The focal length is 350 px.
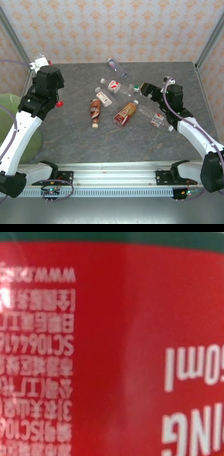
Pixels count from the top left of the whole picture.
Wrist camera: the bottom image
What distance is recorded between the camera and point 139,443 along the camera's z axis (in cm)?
5.3

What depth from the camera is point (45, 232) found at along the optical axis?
1.85 inches

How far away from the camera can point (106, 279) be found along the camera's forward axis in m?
0.05

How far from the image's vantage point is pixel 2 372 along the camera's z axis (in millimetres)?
48

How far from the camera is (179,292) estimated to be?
0.174 feet

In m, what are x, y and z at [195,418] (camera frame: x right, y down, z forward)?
(0.013, 0.011, 0.058)

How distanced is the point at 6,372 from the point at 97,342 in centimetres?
1.3

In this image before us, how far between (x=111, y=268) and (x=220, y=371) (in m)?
0.03

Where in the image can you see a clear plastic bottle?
(68, 373)

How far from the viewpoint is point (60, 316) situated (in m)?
0.05

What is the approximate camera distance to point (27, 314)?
0.05 m

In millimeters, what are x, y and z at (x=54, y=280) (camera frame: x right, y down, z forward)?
(-8, -9, 48)

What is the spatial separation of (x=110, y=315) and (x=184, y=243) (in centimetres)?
1.6

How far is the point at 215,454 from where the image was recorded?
62 millimetres

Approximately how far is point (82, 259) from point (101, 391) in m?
0.02
